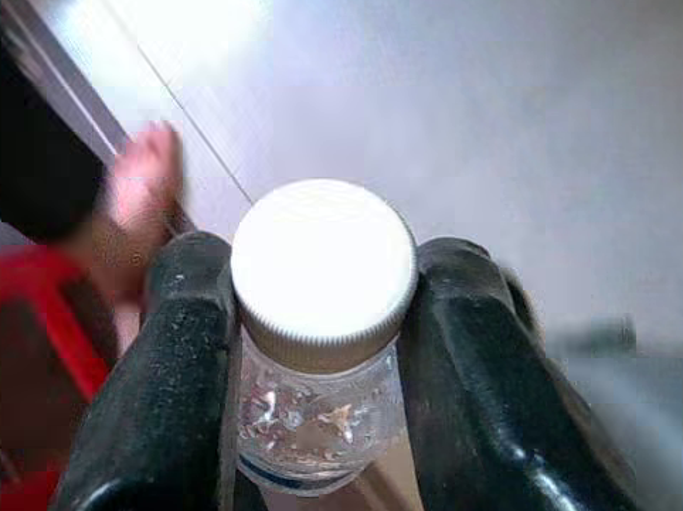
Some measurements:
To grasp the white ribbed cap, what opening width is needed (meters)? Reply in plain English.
Something like 0.026 m.
